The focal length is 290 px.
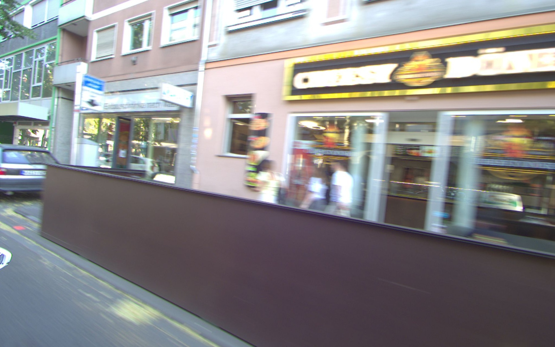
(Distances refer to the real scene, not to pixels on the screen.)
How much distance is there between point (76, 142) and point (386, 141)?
15720mm

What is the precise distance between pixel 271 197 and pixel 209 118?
451 cm

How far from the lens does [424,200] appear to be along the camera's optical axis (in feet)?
25.8

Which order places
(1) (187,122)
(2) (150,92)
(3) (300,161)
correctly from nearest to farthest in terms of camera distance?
(3) (300,161)
(1) (187,122)
(2) (150,92)

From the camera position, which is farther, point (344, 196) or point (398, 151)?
point (398, 151)

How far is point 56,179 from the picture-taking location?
182 inches

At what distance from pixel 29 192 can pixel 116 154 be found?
4331mm

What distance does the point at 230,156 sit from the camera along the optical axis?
826cm

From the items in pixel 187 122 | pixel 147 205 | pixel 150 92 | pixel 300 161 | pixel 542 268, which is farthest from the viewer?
pixel 150 92

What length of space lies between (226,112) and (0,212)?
5809mm

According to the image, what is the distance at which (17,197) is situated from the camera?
319 inches

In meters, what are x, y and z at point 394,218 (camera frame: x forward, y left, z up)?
(8.30, -3.36, -1.05)

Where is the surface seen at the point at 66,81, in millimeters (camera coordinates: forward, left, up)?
(13350, 9919, 4479)

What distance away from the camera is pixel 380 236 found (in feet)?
21.7

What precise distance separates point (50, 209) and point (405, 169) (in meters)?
9.94

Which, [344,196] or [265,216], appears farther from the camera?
[344,196]

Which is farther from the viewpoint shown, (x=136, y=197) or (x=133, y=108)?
(x=133, y=108)

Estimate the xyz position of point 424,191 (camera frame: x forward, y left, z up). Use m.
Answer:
(9.96, -5.08, -0.33)

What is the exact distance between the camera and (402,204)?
8189 mm

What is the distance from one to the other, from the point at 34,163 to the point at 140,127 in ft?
86.1

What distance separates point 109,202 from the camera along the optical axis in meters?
3.74

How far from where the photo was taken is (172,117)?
31.6ft

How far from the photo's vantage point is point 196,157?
9.03 meters
